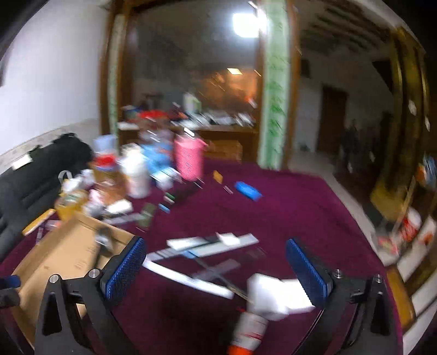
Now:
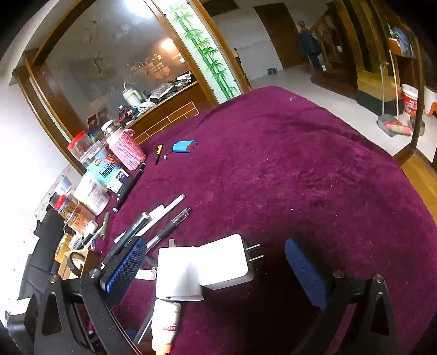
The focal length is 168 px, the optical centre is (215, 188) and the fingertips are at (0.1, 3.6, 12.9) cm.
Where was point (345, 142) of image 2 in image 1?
[364, 250]
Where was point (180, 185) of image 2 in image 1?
[246, 225]
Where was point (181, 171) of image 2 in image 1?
[247, 213]
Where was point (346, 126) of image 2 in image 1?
[364, 237]
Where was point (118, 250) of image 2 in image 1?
[176, 255]
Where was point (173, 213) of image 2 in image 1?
[247, 248]
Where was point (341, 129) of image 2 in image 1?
[363, 239]
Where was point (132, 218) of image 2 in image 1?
[192, 229]
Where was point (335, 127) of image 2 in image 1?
[361, 238]
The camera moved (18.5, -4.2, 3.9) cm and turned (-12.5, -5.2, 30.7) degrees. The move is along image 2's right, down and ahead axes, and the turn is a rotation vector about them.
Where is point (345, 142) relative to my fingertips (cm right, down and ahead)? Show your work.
In image 1: (364, 250)
Lens distortion: too large to triangulate
Depth by eye ≈ 18.1 cm
Right of the camera ≈ 18.6 cm
Down from the camera ≈ -6.6 cm
Offset = (right, down, depth) - fingertips = (18.6, -6.6, 18.1) - (0.1, 3.6, 12.9) = (18.5, -10.2, 5.2) cm
Between the fingers? no
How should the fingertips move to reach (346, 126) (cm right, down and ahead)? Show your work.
In image 1: (364, 237)
Lens distortion: too large to triangulate
Depth by eye ≈ 19.8 cm
Right of the camera ≈ 21.4 cm
Down from the camera ≈ -10.1 cm
Offset = (right, down, depth) - fingertips = (21.4, -10.1, 19.8) - (0.1, 3.6, 12.9) = (21.3, -13.7, 6.9) cm
Between the fingers? no
